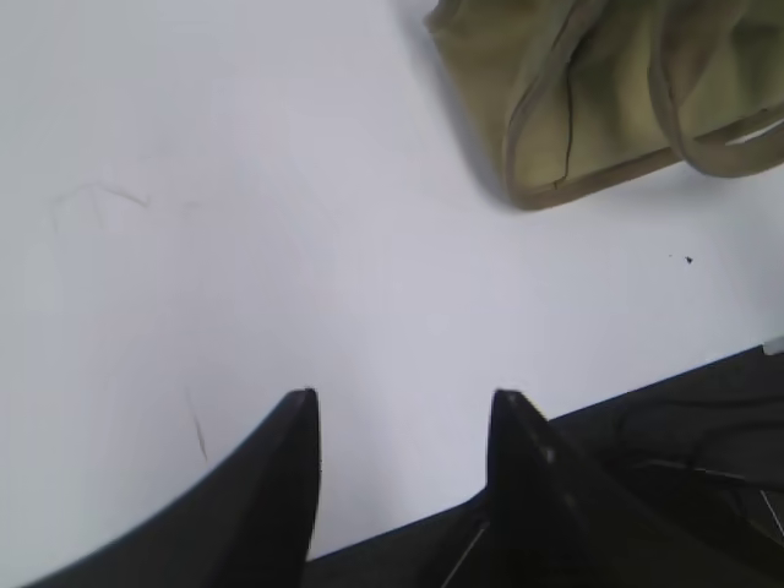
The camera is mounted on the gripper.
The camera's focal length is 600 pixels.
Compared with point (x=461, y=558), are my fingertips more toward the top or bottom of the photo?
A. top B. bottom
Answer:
A
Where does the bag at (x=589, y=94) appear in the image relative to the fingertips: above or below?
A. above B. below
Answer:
A
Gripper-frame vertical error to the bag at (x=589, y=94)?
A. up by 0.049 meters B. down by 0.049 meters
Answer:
A
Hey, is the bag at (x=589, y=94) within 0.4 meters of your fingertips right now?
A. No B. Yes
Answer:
B
